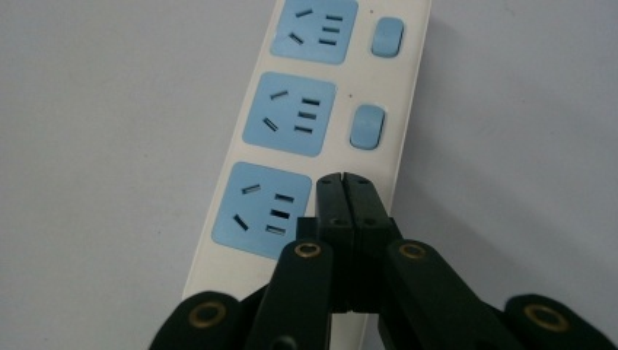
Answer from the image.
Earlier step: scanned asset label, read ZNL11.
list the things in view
power strip, black gripper, grey surface
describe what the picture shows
A black gripper is positioned over a white power strip with blue socket panels and blue switches, lying on a plain grey surface.
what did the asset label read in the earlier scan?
ZNL11
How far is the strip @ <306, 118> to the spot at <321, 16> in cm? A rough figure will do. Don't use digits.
Five centimetres
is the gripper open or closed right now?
The gripper is closed, with its fingertips together.
